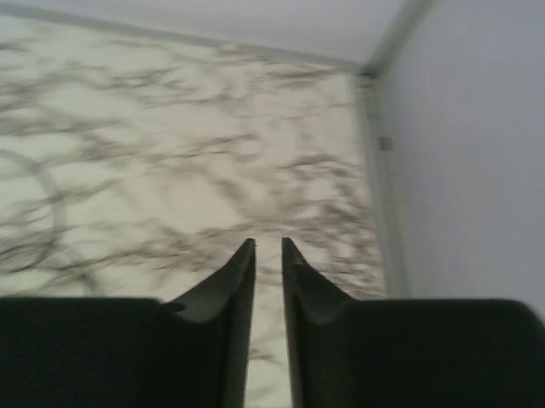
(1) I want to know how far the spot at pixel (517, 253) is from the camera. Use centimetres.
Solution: ~35.8cm
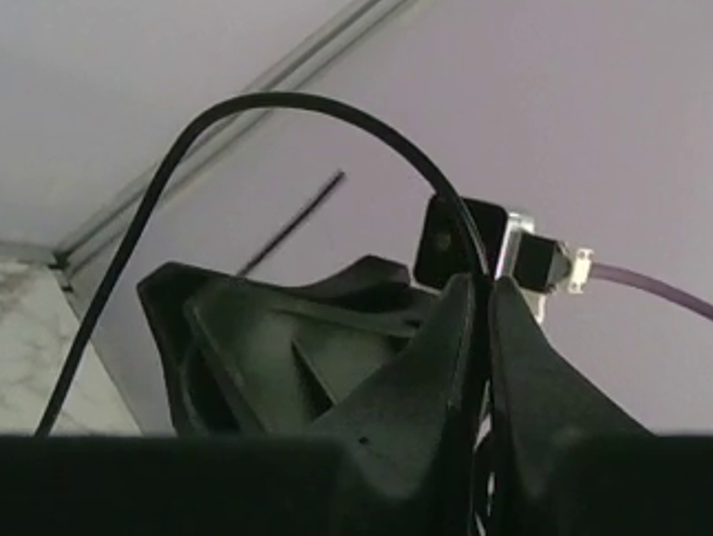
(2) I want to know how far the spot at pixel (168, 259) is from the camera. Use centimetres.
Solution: ~100.2cm
